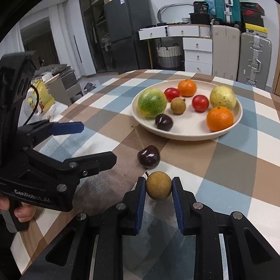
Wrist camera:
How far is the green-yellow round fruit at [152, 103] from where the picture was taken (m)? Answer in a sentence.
The distance from the camera to the green-yellow round fruit at [152, 103] is 0.212 meters.
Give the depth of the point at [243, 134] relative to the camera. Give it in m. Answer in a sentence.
The estimated depth of the point at [243, 134] from the camera is 0.175 meters.
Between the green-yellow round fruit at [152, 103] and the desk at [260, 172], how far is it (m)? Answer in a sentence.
Taking depth into account, the desk at [260, 172] and the green-yellow round fruit at [152, 103] are 0.199 meters apart.
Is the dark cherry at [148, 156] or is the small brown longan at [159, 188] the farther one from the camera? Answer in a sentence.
Of the dark cherry at [148, 156] and the small brown longan at [159, 188], the more distant from the viewpoint is the dark cherry.
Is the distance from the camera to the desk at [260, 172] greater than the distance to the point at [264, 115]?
nope
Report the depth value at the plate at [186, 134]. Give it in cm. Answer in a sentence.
Along the camera's viewing axis, the plate at [186, 134] is 15.9 centimeters out.
